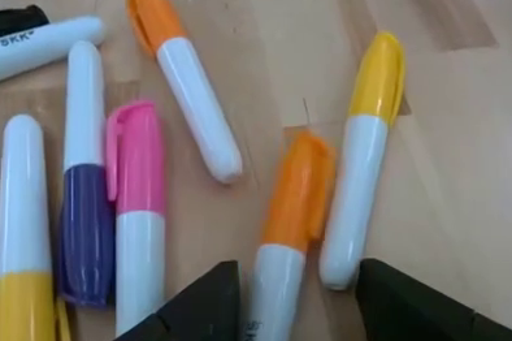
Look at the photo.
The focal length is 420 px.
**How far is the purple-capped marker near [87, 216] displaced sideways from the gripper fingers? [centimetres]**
left: 5.0

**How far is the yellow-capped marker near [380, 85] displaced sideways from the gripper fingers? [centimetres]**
right: 2.0

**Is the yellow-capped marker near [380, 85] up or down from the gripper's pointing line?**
up

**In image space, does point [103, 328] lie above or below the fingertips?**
below

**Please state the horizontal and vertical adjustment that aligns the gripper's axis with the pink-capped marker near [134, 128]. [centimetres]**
left: 4.2; up: 3.8

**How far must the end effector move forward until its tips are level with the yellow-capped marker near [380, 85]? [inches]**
0.7

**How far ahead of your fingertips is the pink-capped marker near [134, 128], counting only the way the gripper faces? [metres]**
0.008

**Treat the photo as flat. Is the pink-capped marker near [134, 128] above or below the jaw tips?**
above

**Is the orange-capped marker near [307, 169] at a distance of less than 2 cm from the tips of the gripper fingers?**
no

